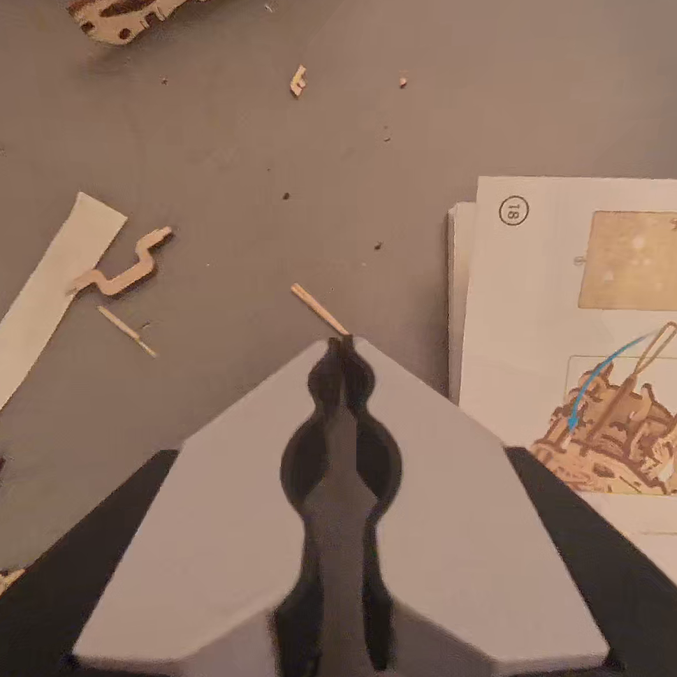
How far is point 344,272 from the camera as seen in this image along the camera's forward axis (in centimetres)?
16.0

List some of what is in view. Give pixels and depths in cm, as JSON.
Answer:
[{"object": "thin wooden stick", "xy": [316, 306], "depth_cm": 15.8}]

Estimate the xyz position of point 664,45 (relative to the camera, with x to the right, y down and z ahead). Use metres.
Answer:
(0.095, -0.084, 0.173)

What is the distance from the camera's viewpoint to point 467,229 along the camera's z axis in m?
0.160

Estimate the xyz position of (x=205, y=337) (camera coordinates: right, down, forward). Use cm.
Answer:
(-3.7, 0.1, 15.7)

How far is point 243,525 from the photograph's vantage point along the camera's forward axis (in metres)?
0.078

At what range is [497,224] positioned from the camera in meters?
0.127

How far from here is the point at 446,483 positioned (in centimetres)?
8.6

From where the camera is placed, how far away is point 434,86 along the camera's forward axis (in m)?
0.171

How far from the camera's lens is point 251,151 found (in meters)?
0.168

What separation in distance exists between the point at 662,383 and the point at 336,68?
0.124 m

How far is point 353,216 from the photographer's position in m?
0.164
